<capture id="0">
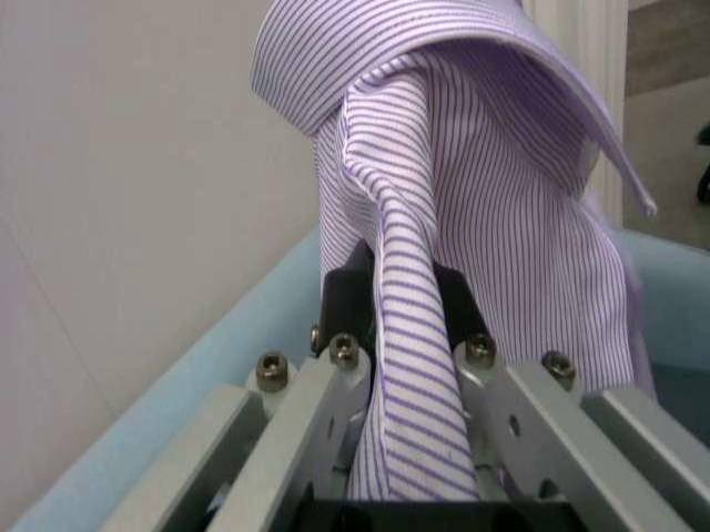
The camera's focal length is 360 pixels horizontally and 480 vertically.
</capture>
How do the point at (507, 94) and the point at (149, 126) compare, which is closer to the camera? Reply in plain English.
It looks like the point at (507, 94) is nearer.
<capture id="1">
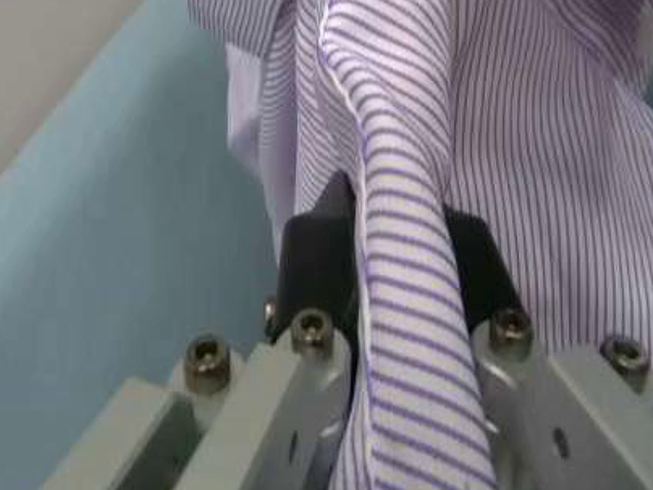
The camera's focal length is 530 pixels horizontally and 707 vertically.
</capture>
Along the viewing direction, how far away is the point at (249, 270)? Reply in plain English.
76.6 cm.
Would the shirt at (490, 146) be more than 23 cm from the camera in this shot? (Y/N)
N
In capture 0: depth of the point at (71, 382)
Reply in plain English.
The depth is 42.6 cm.
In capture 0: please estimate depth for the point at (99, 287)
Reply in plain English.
Its depth is about 43.8 cm.
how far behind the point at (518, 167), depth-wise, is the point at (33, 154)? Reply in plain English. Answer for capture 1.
It's 38.4 cm farther away.
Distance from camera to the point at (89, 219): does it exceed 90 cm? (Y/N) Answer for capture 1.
N
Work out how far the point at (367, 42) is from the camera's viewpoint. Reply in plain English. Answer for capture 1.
Somewhere near 12.5 cm.
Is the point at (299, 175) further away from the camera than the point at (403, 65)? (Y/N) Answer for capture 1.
Y
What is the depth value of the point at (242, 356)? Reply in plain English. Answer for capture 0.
Depth: 50.4 cm.
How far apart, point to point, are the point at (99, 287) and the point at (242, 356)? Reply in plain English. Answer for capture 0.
Around 18.5 cm, point to point.
